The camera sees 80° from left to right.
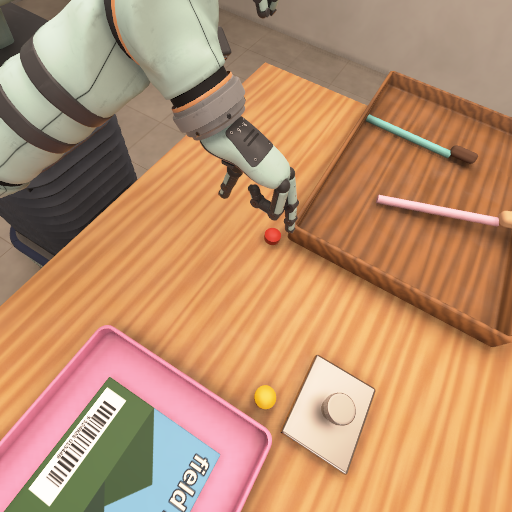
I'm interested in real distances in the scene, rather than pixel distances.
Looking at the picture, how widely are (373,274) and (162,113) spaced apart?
1685mm

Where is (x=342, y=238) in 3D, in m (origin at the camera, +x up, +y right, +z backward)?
(0.030, 0.149, -0.522)

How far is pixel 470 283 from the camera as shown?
19.75 inches

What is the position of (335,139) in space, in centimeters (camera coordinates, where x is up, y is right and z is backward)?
(25.2, 17.2, -65.4)

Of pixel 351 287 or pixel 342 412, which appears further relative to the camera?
pixel 351 287

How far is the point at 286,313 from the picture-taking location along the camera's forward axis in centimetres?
45.6

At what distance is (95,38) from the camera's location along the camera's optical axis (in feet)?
0.670

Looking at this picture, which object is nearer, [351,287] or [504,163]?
[351,287]

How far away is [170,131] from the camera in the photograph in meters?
1.672

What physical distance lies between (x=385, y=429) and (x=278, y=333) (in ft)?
0.600

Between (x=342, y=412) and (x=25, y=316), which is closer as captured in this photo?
(x=342, y=412)

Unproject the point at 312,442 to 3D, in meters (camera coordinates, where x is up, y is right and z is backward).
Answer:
(-0.226, 0.069, -0.367)

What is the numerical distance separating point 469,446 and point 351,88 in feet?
7.079

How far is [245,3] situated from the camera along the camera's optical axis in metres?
2.259

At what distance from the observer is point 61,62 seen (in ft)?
0.685

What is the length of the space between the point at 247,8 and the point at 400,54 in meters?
1.183

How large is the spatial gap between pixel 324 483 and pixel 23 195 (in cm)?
75.2

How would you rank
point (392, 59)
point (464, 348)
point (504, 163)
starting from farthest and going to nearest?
point (392, 59) → point (504, 163) → point (464, 348)

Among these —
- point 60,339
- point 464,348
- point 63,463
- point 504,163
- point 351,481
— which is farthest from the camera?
point 504,163

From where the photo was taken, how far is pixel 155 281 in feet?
1.516

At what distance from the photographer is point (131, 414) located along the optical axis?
1.210ft

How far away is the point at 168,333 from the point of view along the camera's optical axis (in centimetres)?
42.7

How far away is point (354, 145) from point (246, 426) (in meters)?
0.562
